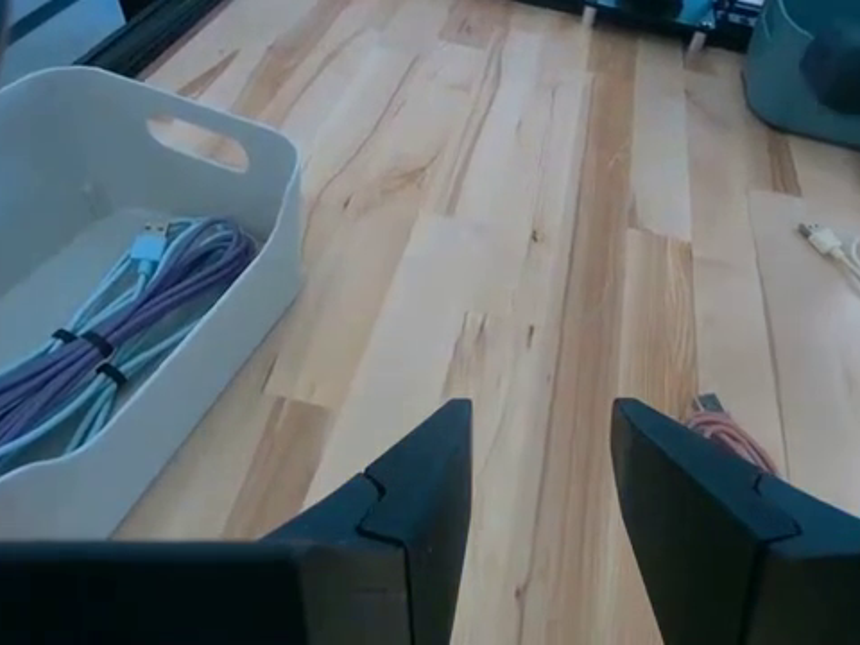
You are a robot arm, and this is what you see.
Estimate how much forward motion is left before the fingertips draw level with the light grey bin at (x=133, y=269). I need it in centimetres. 19.1 centimetres
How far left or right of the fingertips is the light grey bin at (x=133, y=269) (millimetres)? 196 millimetres to the left
